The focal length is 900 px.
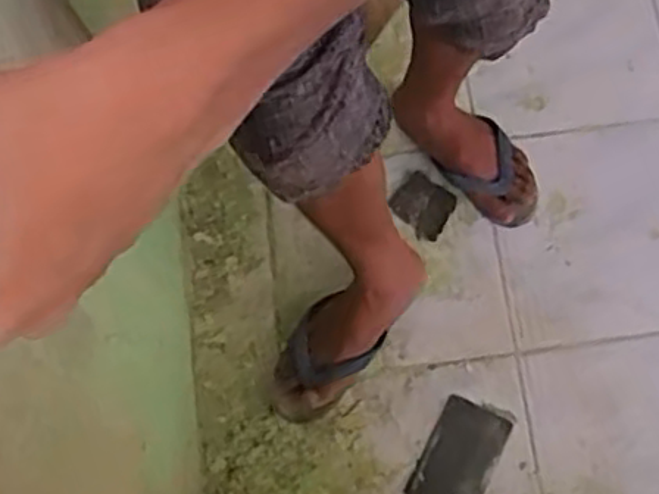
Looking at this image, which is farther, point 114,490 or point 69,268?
point 114,490

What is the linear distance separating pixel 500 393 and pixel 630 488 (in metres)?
0.19

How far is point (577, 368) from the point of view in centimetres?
113.5

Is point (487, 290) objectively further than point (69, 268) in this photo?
Yes

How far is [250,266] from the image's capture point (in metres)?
1.22

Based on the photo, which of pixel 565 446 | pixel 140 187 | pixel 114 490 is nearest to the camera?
pixel 140 187

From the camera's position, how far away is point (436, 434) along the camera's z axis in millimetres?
1132

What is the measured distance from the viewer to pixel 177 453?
41.69 inches

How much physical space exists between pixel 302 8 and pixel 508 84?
100.8 cm

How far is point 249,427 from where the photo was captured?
3.824 feet

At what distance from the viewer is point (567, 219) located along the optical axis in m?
1.19

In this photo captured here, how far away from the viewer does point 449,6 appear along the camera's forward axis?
728mm

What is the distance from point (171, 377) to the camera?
107.1 cm

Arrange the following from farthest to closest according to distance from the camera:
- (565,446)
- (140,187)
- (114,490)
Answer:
1. (565,446)
2. (114,490)
3. (140,187)

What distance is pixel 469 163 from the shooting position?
3.826 feet

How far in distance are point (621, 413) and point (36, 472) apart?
2.400 ft

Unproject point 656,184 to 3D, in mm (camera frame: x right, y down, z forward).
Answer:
(450, -85, 1192)

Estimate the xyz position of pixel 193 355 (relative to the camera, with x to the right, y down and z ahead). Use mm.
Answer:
(-171, 137, 1181)

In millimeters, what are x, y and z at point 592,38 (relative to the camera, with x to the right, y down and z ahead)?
(380, -301, 1255)

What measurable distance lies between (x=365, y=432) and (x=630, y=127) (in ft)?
1.82

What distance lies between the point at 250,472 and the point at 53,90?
945mm

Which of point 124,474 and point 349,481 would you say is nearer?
point 124,474

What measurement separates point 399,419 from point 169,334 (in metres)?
0.30
